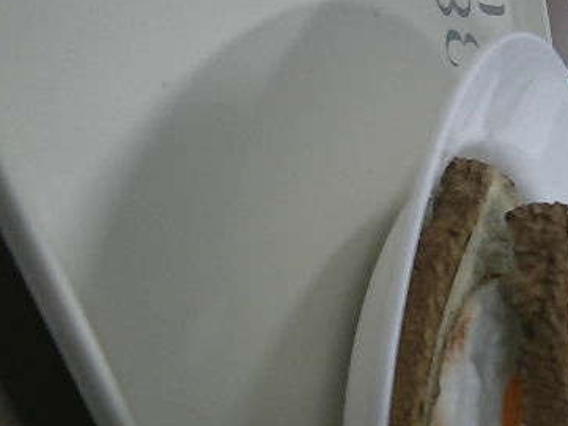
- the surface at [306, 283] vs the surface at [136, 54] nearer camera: the surface at [136, 54]
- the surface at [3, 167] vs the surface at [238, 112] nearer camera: the surface at [3, 167]
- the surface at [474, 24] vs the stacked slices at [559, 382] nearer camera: the stacked slices at [559, 382]
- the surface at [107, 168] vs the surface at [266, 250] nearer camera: the surface at [107, 168]
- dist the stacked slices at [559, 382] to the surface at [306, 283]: 66 mm
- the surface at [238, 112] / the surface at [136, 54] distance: 31 mm
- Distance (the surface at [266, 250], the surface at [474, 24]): 149 mm
